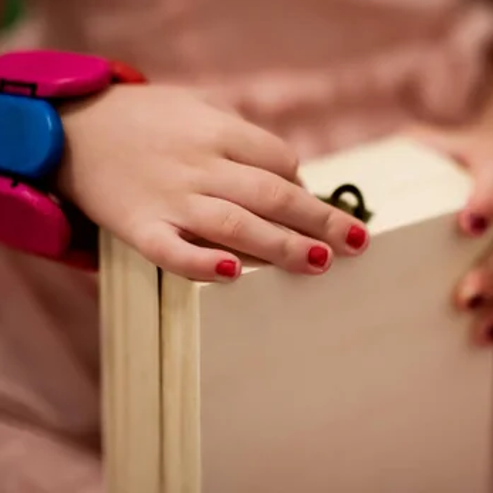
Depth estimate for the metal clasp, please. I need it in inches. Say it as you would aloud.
twenty-five inches
